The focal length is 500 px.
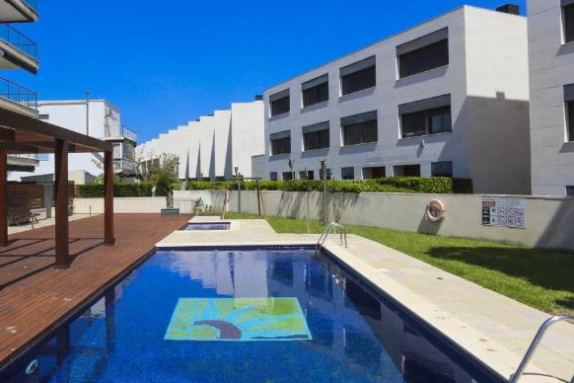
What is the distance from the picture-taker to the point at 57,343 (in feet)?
19.8

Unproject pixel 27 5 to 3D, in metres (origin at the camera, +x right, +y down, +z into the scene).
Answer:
(-13.29, -9.55, 23.60)

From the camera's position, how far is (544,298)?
855 cm

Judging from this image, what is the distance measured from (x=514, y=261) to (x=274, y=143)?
29548mm

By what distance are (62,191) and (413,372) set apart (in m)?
7.56

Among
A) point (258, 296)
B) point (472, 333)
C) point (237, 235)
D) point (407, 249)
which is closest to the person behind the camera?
point (472, 333)

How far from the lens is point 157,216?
2568 cm

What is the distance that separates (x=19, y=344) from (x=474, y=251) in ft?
38.4

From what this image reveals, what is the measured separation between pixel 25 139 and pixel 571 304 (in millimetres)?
10612

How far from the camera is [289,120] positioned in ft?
125

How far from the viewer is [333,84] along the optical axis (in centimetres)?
3273

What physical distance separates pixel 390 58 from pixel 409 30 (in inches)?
78.8

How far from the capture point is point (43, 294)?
7.69 meters

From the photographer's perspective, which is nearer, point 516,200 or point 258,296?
point 258,296

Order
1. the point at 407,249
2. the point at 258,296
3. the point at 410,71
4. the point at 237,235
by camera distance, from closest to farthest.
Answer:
the point at 258,296, the point at 407,249, the point at 237,235, the point at 410,71

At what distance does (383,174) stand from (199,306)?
21.6m

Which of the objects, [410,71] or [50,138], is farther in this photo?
[410,71]

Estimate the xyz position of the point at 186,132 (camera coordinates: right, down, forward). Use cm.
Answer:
(-1318, -770, 6350)

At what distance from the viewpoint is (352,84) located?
3158 cm

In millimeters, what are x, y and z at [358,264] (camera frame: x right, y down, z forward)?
(1524, 1595, 11434)

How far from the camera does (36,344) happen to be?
18.7 feet

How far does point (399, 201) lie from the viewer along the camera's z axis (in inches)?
757

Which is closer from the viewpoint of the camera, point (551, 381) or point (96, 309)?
point (551, 381)
